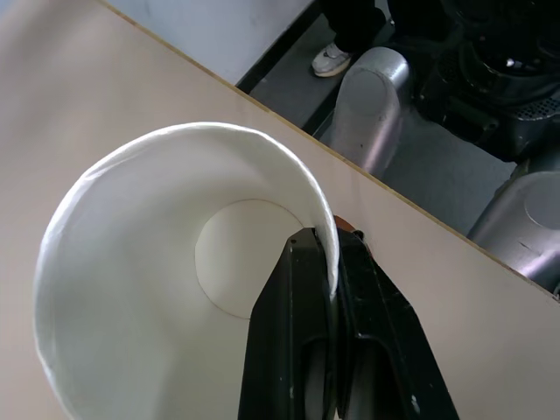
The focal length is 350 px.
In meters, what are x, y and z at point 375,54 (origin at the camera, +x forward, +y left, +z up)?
(0.432, -0.121, 0.197)

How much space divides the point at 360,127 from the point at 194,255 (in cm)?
39.1

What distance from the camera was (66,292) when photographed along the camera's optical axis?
0.079 meters

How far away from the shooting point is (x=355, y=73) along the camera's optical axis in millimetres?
438

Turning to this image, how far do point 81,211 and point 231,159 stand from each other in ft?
0.125

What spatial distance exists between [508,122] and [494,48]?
3.34 inches

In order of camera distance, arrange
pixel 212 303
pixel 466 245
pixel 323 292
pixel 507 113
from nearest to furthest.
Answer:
pixel 323 292, pixel 212 303, pixel 466 245, pixel 507 113

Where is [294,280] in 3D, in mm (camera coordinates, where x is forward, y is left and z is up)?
(67, -3, -13)

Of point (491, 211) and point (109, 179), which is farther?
point (491, 211)

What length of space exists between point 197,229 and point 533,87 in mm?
377

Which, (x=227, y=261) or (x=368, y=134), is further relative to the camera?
(x=368, y=134)

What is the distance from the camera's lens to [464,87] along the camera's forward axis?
381 millimetres

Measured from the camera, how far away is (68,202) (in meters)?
0.074

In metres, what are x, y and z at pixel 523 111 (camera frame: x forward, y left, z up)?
(0.362, -0.259, 0.106)

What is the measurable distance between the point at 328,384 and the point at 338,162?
9.32 inches

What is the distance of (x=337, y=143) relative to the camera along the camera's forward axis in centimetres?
51.6

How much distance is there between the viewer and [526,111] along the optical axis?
361 mm

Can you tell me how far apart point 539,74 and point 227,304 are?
369mm

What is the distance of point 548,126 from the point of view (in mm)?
361

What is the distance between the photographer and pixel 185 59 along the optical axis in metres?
0.352

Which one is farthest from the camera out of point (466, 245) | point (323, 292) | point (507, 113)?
point (507, 113)

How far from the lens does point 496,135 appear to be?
0.385 m

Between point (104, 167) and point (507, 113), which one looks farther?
point (507, 113)
